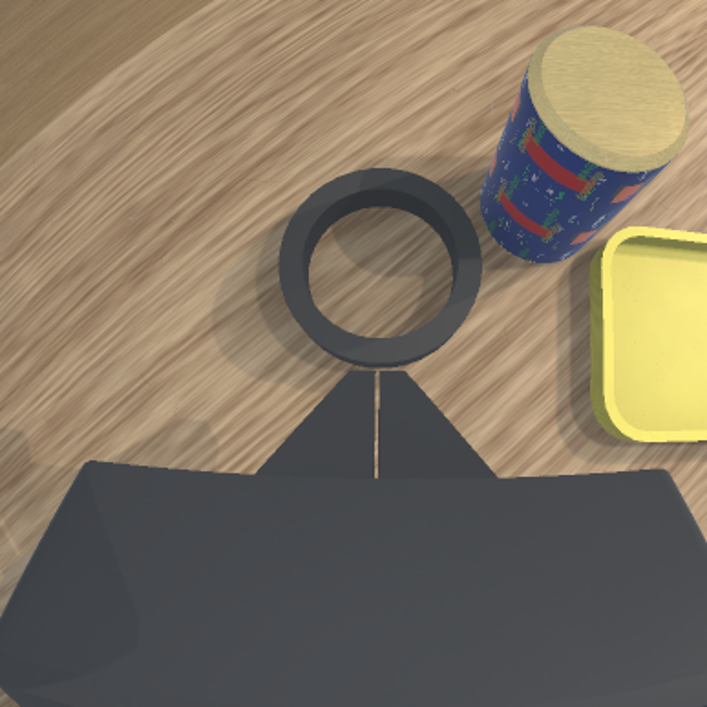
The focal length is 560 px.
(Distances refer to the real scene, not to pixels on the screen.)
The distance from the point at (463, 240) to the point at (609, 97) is 11 cm.
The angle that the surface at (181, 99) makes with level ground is 0°.
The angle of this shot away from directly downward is 8°.
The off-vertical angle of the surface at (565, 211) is 0°.
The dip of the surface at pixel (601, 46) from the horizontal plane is 0°.
